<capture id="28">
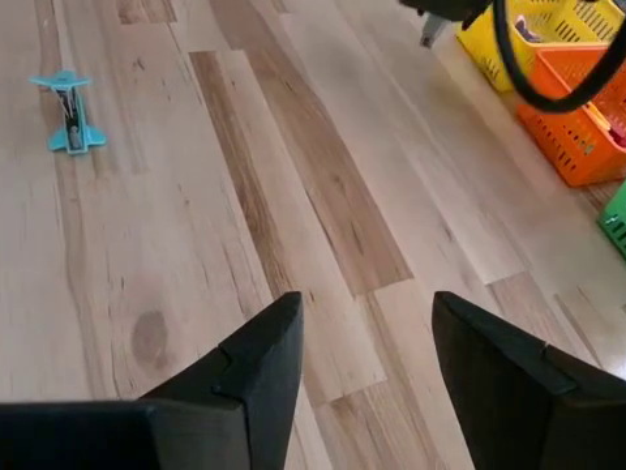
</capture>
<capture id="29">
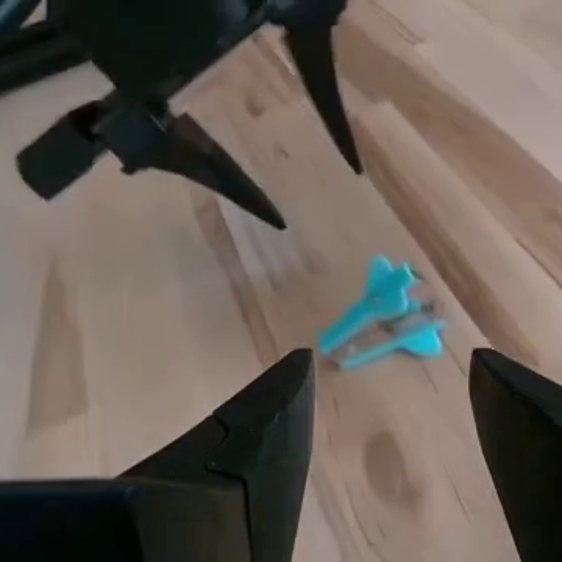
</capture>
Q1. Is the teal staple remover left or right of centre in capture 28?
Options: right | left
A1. left

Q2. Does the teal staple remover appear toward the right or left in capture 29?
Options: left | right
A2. right

